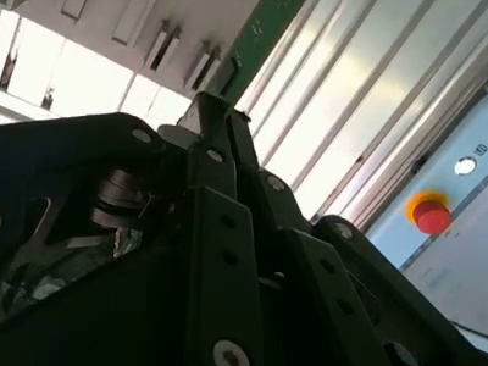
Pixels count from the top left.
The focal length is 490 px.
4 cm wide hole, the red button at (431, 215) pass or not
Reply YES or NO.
YES
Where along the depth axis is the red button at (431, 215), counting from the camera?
40.6 cm
